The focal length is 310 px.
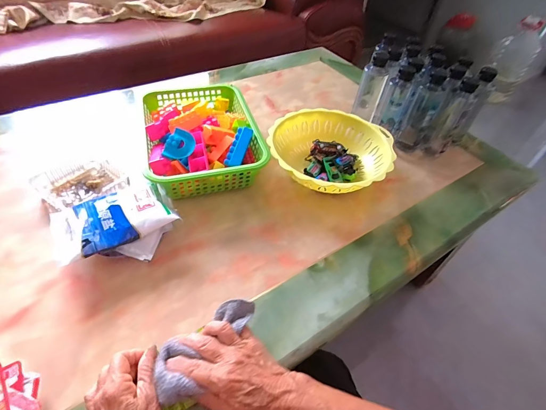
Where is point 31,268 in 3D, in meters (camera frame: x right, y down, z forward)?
(-0.363, 0.096, 0.473)

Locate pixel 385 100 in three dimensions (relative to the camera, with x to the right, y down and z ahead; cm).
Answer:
(23.9, -22.2, 67.2)

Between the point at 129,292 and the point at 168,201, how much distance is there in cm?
16.1

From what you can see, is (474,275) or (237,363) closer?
(237,363)

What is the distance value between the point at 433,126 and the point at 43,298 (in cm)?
79.8

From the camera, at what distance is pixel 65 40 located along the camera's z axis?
1166 mm

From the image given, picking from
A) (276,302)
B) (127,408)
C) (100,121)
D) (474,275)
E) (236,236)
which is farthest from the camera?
(474,275)

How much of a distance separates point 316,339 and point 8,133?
0.769m

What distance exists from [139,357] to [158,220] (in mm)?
189

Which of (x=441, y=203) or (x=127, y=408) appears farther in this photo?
(x=441, y=203)

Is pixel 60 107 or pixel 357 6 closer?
pixel 60 107

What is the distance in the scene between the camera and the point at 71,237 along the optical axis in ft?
1.459

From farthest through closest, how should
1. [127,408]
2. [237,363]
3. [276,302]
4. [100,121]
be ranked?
[100,121], [276,302], [237,363], [127,408]

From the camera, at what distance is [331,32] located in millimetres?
1502

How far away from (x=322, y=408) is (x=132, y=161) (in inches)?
19.72

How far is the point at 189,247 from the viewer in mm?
515

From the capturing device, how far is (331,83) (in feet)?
2.953

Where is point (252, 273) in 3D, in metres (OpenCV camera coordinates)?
(-0.032, 0.107, 0.491)

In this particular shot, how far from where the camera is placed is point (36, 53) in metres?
1.094

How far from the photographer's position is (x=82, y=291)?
1.492 feet

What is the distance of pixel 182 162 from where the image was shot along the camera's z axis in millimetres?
564

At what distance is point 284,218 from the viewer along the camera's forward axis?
56.8cm

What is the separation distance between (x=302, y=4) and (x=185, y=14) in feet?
1.805
